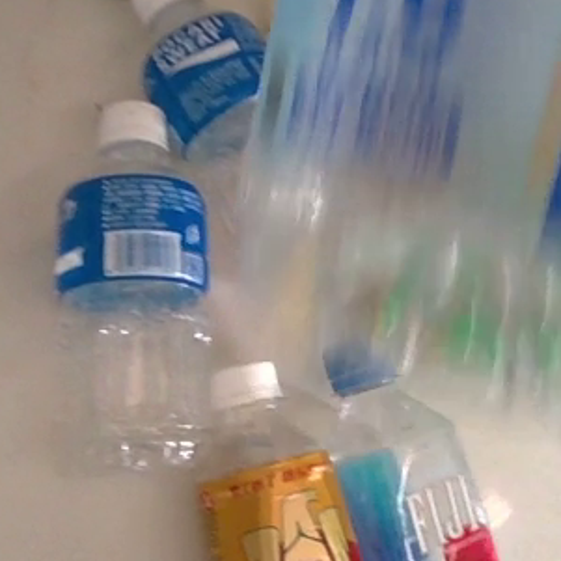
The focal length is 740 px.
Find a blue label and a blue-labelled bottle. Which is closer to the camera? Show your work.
Blue label: at (202, 68), depth ~ 33.0 cm
Blue-labelled bottle: at (418, 515), depth ~ 29.8 cm
Compare the depths: 29.8 < 33.0
Closer: blue-labelled bottle
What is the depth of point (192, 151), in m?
0.341
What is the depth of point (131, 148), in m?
0.324
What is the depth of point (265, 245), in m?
0.372
